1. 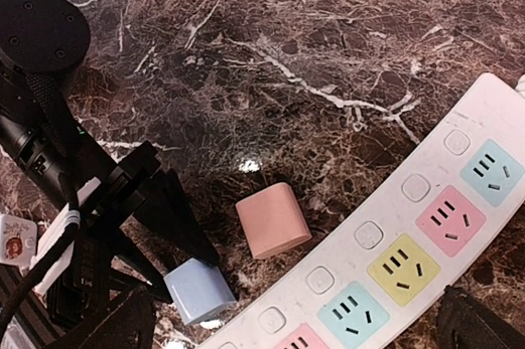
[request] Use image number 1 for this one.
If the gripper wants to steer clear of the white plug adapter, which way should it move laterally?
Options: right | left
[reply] right
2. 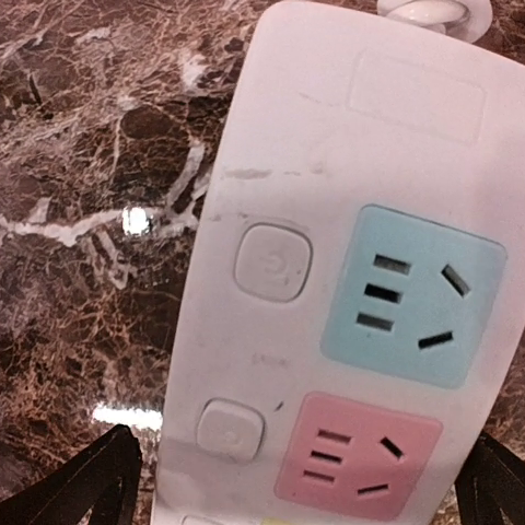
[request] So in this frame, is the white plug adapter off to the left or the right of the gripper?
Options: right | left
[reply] right
